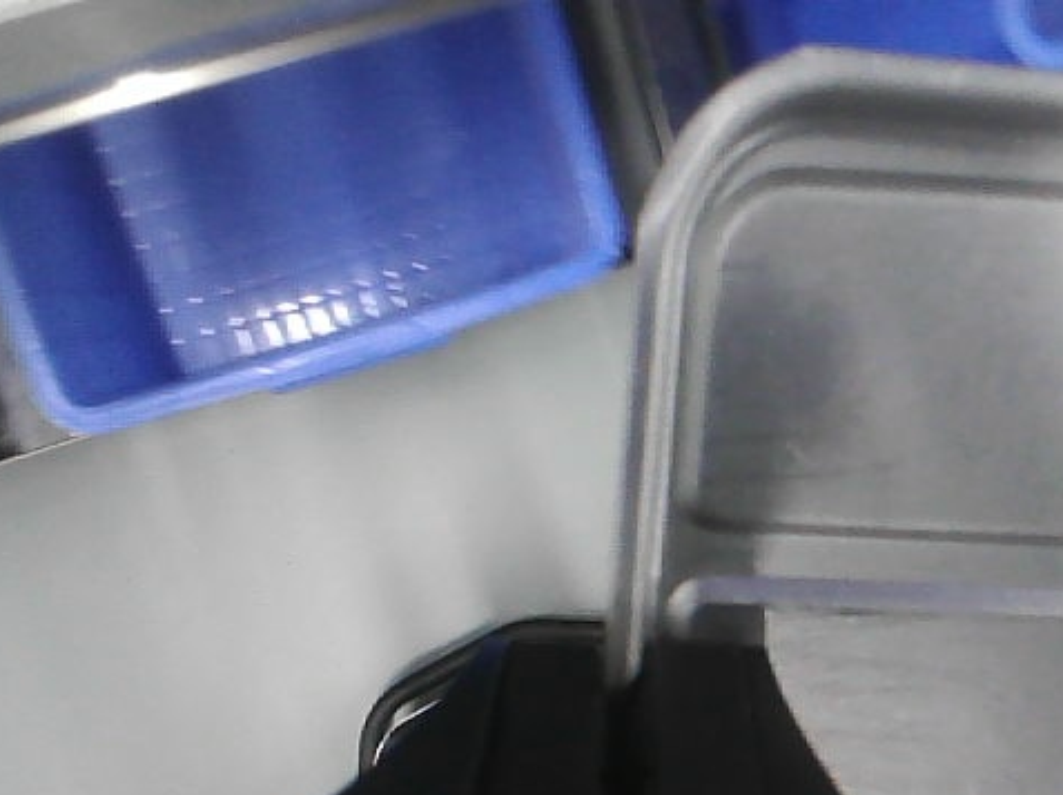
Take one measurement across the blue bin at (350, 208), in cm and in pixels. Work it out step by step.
Actual size ≈ 34.3 cm
Edge pixels: (4, 308), (595, 138)
Apparent size = √((595 - 4)² + (308 - 138)²) = 615 px
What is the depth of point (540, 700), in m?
0.105
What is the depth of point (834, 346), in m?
0.134
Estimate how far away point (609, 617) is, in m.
0.122
